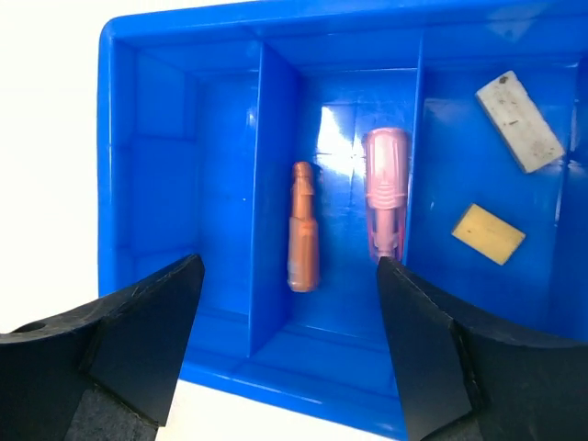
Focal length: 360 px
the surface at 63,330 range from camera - 2.8 in
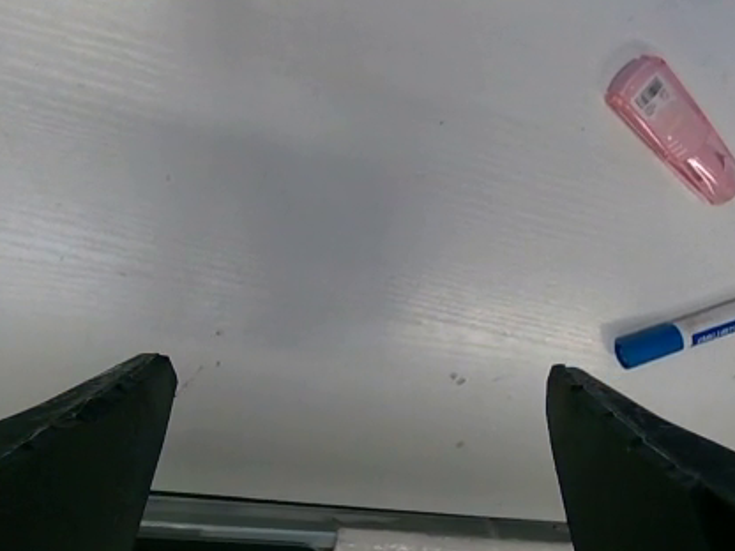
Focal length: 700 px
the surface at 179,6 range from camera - 10.1 in
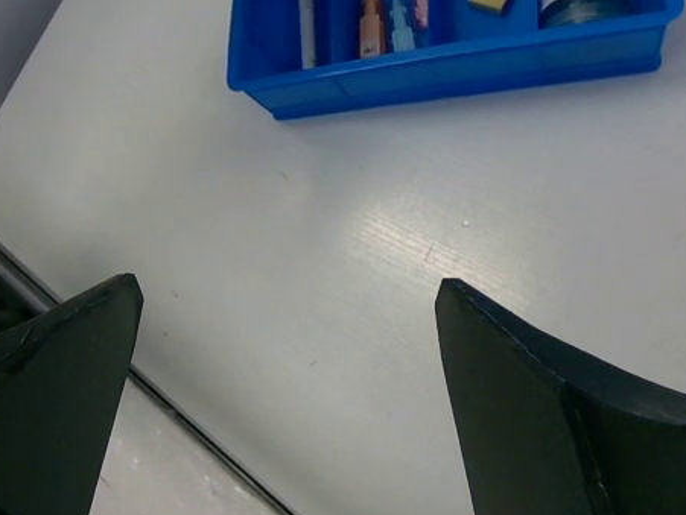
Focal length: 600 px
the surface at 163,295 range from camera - 23.5 in
